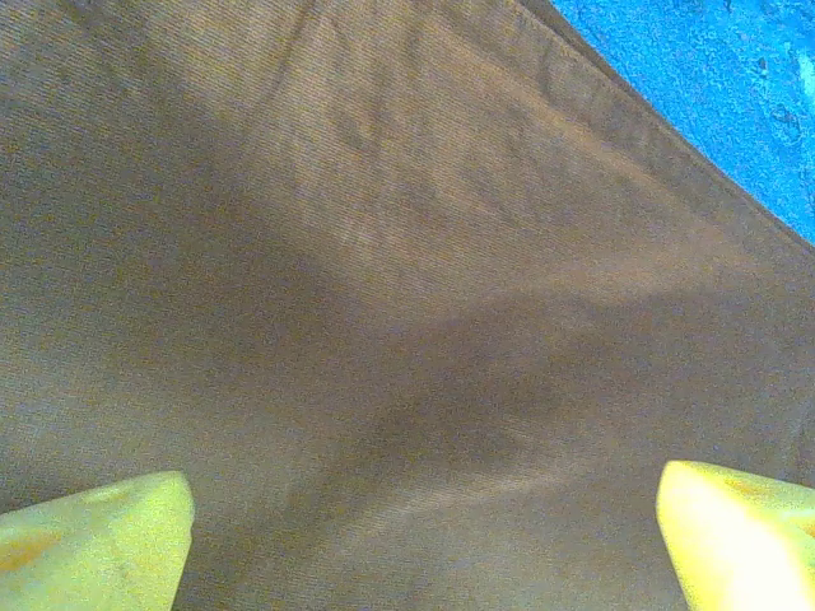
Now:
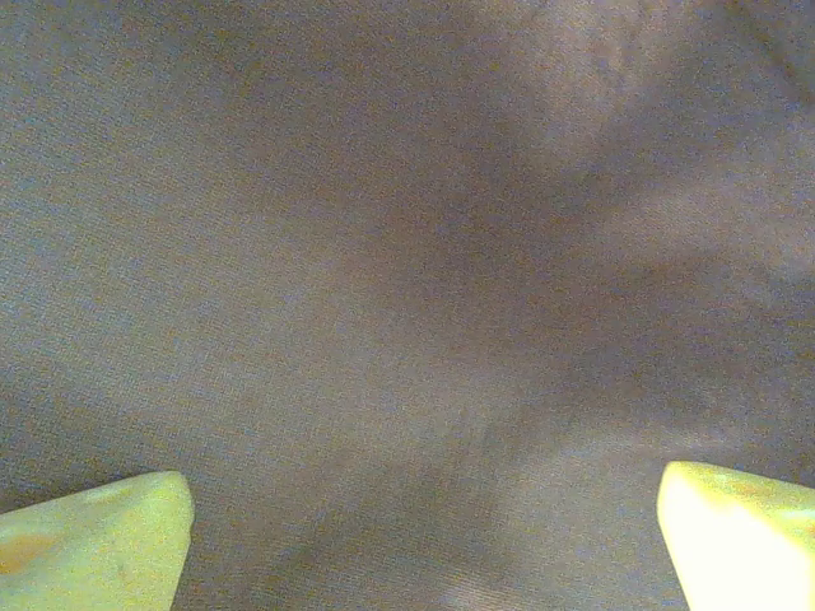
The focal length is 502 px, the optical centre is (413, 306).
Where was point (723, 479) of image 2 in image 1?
on the gripper
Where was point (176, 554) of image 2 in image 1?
on the gripper
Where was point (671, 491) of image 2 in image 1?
on the gripper
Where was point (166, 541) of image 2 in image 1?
on the gripper
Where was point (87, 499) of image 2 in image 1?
on the gripper
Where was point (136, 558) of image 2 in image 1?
on the gripper
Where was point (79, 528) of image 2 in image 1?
on the gripper
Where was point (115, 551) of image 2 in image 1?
on the gripper
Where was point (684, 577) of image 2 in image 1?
on the gripper
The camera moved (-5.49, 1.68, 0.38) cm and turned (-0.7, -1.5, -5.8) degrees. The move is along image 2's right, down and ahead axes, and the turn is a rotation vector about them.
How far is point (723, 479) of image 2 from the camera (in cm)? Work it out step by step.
In image 1: it moves with the camera, so can't triangulate
Depth by eye ≈ 8.0 cm
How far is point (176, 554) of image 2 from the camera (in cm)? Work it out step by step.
In image 1: it moves with the camera, so can't triangulate
Depth by eye ≈ 8.9 cm
